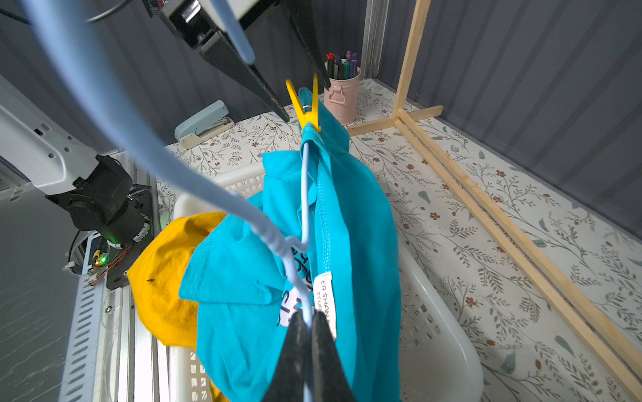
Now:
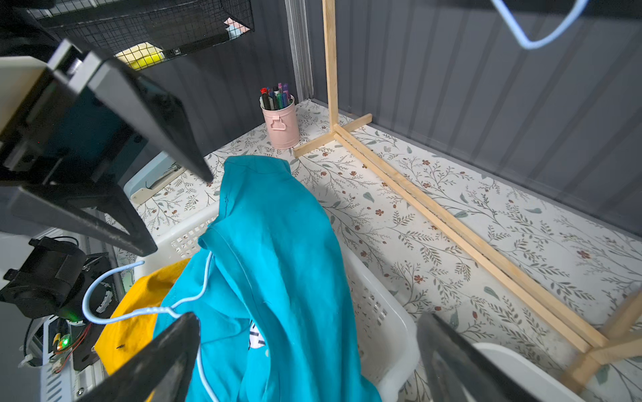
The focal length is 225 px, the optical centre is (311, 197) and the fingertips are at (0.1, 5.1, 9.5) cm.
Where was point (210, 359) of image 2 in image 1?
[234, 322]
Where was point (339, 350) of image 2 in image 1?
[377, 357]
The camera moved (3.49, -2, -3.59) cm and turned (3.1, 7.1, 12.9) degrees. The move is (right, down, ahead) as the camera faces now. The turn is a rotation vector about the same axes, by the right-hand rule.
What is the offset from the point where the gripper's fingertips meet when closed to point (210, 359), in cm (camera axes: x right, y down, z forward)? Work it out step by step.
Match in image 1: (234, 322)
Lens distortion: small, but non-square pixels can throw off triangulation
Estimated depth ≈ 21.6 cm
Right of the camera ≈ -9.7 cm
Down from the camera ≈ 14.5 cm
Offset = (right, down, depth) − fingertips = (-9.7, 14.5, 21.6) − (0.1, 5.1, 9.5) = (-9.8, 9.4, 12.1) cm
If I closed now, would that point be between the fingertips? no
